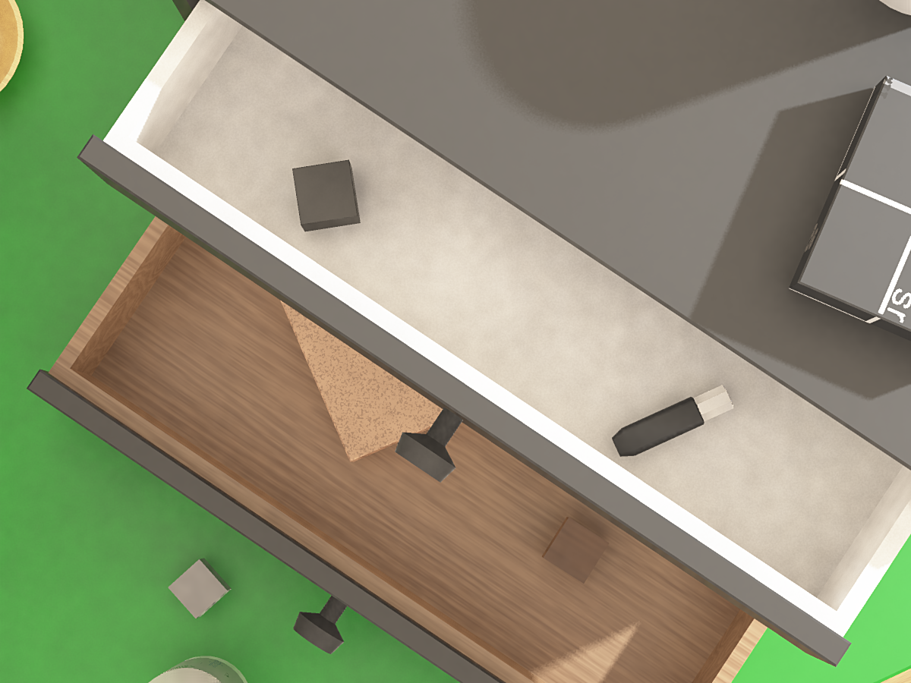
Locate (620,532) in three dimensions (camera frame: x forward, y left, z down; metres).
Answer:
(1.197, -0.089, 0.103)

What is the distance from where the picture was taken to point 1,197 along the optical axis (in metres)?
1.227

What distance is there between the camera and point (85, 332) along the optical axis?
1140 mm

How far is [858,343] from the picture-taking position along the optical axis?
0.911 meters

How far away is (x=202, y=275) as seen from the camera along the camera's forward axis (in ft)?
3.964

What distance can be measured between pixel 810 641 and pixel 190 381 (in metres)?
0.421

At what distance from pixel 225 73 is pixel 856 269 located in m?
0.310

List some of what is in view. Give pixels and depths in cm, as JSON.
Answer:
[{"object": "plug", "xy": [671, 422], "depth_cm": 99.3}, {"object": "block", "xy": [200, 587], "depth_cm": 119.0}]

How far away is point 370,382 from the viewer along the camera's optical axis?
1175 mm

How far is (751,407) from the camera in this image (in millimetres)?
1005

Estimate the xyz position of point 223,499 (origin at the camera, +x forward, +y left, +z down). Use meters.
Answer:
(1.119, 0.117, 0.080)

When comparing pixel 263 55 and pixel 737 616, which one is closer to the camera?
pixel 263 55

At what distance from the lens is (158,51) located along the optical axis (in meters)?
1.233

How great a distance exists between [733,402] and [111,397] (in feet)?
1.082

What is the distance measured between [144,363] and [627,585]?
28.7cm

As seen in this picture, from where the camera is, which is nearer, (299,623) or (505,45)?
(505,45)

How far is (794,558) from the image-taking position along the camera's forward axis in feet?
3.281
